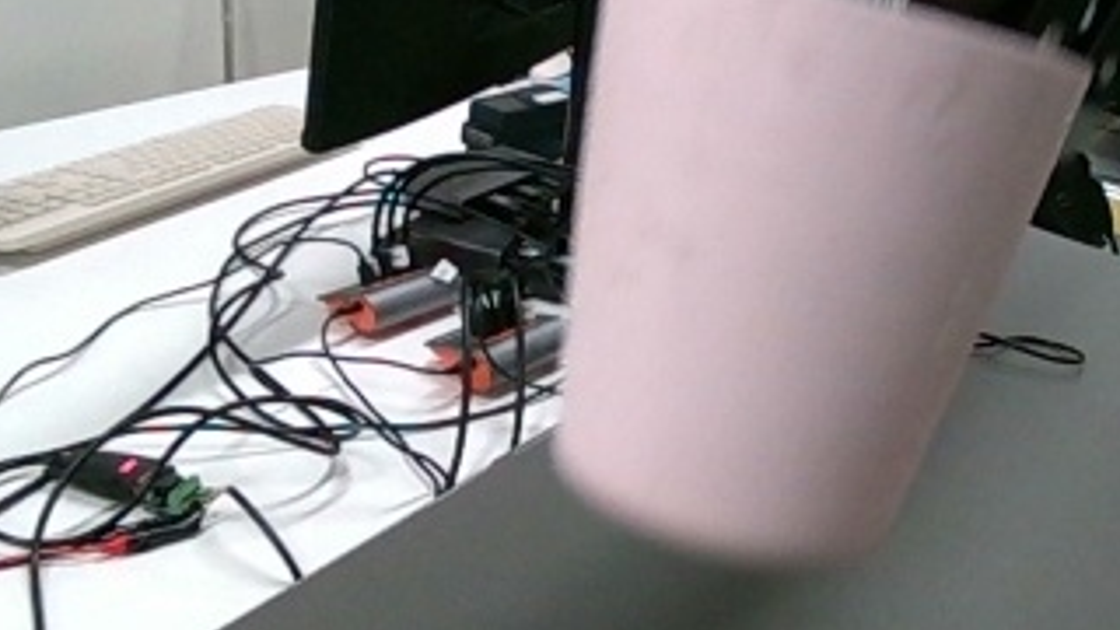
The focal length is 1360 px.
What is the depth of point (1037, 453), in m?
0.975
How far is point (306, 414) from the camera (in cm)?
88.7
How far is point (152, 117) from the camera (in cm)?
134.9
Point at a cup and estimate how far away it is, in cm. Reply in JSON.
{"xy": [817, 162], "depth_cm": 20.1}
